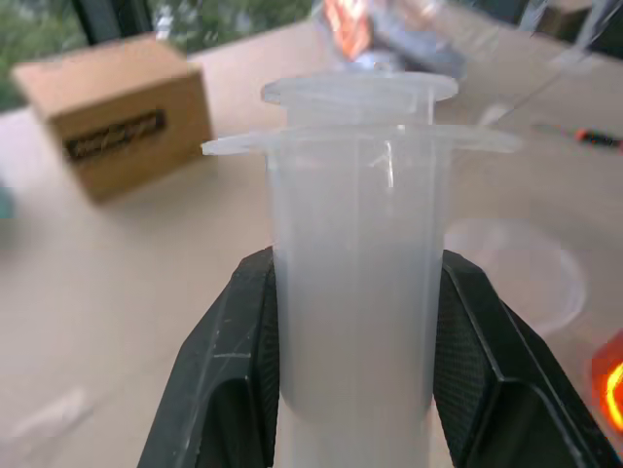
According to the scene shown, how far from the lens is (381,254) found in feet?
0.236

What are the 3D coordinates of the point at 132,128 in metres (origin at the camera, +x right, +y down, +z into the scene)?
(-0.146, -0.086, 0.314)

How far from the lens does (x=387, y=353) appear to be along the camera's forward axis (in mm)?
75

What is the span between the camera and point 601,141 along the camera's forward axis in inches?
16.82

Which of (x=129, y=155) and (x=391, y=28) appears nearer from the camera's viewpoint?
(x=129, y=155)

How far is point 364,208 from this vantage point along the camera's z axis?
71 millimetres

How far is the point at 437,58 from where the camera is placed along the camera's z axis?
0.443 meters

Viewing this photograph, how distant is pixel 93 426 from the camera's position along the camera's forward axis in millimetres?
217

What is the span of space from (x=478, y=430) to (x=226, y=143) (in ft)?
0.241

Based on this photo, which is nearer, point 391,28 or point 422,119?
point 422,119

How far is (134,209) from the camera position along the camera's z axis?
0.334m

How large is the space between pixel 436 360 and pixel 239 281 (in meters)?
0.045

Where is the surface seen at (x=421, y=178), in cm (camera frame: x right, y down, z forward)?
(2.0, -1.0, 7.1)

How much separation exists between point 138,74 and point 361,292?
0.323 m

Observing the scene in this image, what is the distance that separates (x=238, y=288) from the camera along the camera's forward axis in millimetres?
77

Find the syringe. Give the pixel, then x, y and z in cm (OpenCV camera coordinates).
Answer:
(355, 274), at (0.8, 0.8, 7.3)

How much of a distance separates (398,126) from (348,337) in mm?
41

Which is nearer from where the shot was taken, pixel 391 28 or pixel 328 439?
pixel 328 439
